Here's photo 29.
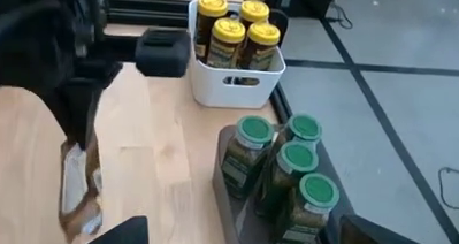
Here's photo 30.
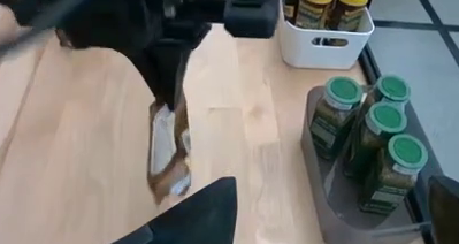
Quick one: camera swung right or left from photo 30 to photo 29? Right
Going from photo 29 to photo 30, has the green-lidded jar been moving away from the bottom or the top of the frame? The bottom
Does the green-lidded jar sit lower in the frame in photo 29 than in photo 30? Yes
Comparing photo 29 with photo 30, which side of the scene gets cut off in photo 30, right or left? Right
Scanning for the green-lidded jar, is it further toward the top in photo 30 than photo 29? Yes
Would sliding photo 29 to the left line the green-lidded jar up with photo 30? No
